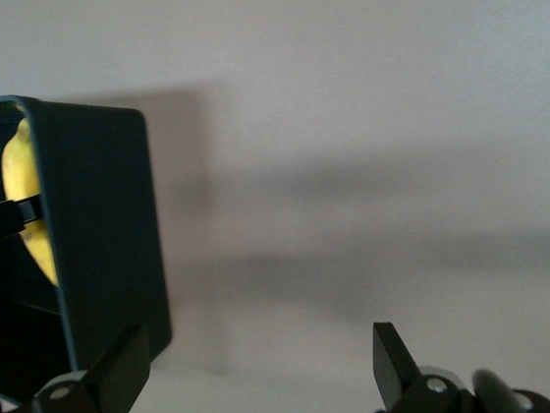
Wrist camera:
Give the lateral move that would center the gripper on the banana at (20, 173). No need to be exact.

Left: 21 cm

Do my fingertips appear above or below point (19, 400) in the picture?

Above

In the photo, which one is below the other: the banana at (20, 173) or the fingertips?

The fingertips

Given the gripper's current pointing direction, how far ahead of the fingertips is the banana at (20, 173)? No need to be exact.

16 cm

